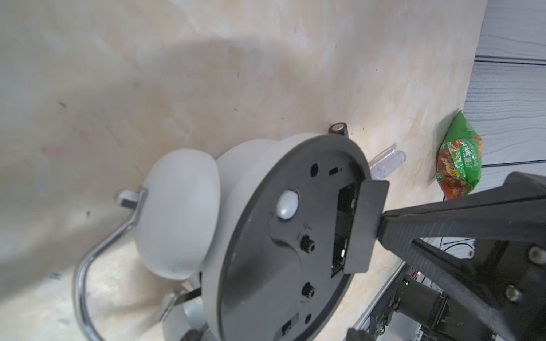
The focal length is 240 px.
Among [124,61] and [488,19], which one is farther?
[488,19]

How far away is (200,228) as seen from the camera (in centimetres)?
7.6

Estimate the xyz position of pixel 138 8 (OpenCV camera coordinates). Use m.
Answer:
(-0.050, -0.055, 0.096)

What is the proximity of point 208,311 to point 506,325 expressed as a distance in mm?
137

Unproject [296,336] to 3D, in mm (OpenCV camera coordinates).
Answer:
(12, 79, 118)

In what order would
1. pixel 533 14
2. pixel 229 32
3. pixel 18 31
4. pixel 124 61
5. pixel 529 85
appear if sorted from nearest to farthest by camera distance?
pixel 18 31 < pixel 124 61 < pixel 229 32 < pixel 533 14 < pixel 529 85

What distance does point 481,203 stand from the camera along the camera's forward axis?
0.396ft

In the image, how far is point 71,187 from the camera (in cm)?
8.9

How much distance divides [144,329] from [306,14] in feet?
0.622

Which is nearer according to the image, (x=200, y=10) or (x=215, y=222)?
(x=215, y=222)

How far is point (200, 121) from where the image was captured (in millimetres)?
121

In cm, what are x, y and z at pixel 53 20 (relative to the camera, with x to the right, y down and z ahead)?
(-6.9, -4.3, 8.0)

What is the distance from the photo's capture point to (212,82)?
0.122 metres

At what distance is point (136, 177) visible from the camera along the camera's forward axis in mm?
105

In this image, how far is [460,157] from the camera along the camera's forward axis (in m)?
0.390

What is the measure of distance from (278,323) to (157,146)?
9.1 centimetres

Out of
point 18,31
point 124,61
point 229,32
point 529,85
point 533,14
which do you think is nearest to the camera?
point 18,31

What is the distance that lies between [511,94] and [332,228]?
0.573m

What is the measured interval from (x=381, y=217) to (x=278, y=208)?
7.3cm

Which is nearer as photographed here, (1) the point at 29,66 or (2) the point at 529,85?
(1) the point at 29,66

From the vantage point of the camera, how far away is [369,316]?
14.58 inches

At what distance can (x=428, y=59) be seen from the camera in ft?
1.011

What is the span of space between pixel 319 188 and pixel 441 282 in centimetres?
8.6
